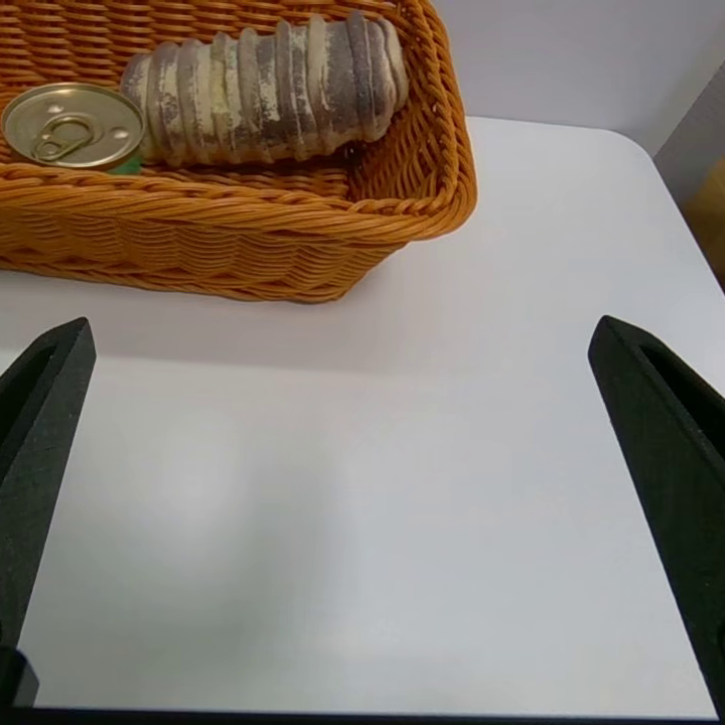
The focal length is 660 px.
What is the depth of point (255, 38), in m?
0.335
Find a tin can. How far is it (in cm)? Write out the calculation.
Pixel: (69, 124)
Endpoints: (2, 116), (143, 134)
Size in pixels = sqrt((143 - 2)^2 + (134 - 116)^2) = 142 px
Actual size ≈ 6.7 cm
Distance = focal length * actual size / size in pixels = 660 * 6.7 / 142 = 31.1 cm
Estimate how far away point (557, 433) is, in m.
0.318
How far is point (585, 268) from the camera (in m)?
0.392
